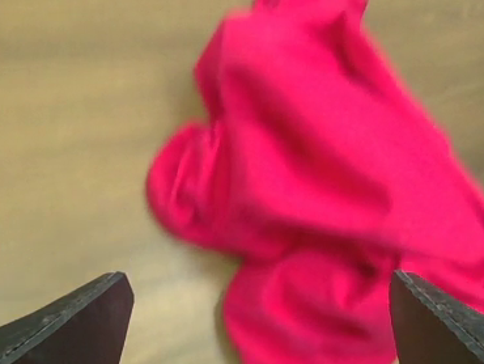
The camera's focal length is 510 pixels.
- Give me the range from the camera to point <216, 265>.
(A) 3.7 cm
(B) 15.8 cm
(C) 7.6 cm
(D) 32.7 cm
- D
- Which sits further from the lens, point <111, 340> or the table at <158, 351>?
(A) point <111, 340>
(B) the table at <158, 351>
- B
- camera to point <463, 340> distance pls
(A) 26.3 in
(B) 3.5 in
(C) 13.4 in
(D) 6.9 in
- B
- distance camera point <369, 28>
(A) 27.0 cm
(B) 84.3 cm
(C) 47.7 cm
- C
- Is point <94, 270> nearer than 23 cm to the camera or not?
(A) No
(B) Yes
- A
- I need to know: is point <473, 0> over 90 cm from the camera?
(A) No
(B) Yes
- A
